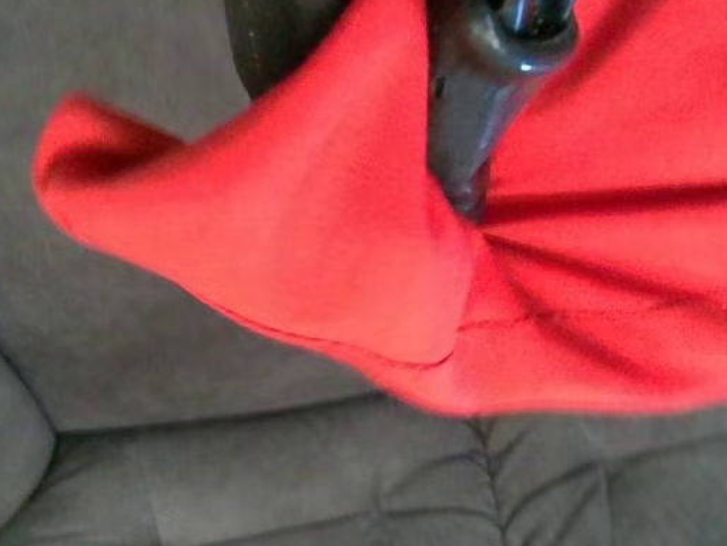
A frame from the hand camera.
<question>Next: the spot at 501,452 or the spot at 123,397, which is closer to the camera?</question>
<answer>spot at 123,397</answer>
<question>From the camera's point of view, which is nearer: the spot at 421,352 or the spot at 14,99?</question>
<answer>spot at 421,352</answer>
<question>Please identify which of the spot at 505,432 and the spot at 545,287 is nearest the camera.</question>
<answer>spot at 545,287</answer>
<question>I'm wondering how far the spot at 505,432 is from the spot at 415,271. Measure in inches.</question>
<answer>27.9</answer>
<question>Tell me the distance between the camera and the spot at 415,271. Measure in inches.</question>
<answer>2.7</answer>
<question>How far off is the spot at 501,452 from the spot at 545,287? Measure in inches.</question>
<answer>26.4</answer>
